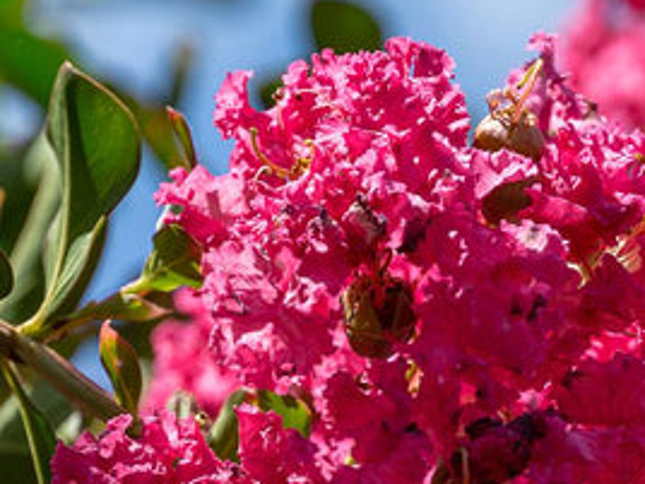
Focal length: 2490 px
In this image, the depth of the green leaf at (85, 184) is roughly 33 centimeters.
